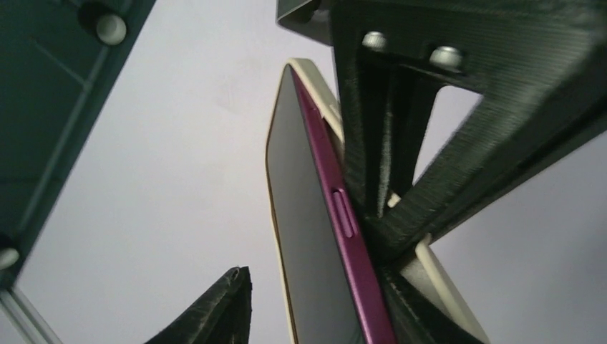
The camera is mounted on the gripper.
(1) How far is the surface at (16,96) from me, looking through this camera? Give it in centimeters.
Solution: 140.8
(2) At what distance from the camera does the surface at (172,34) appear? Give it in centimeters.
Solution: 50.5
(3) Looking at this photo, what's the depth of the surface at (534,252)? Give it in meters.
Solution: 0.369
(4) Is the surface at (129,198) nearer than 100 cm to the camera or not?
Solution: yep
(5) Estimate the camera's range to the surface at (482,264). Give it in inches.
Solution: 15.2
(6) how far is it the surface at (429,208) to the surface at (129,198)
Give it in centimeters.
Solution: 55.1
